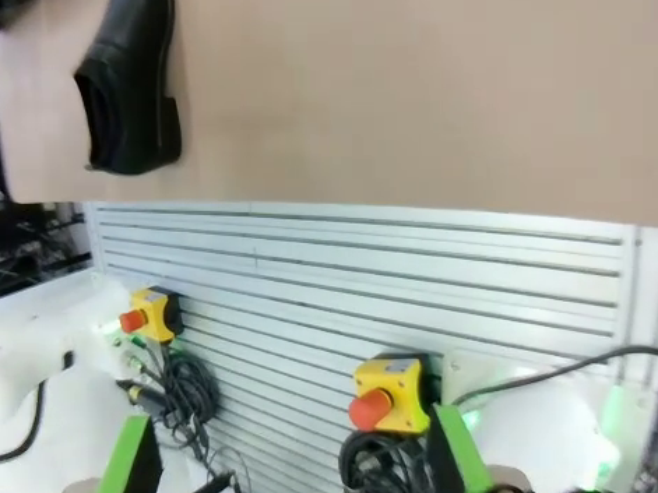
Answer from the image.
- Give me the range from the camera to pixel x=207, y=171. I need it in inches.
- 20 in
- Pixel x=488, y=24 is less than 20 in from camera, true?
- Yes
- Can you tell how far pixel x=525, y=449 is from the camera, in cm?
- 46 cm
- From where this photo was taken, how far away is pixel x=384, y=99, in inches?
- 15 in
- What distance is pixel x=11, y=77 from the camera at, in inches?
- 31 in
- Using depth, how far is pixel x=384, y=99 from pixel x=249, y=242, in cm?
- 39 cm
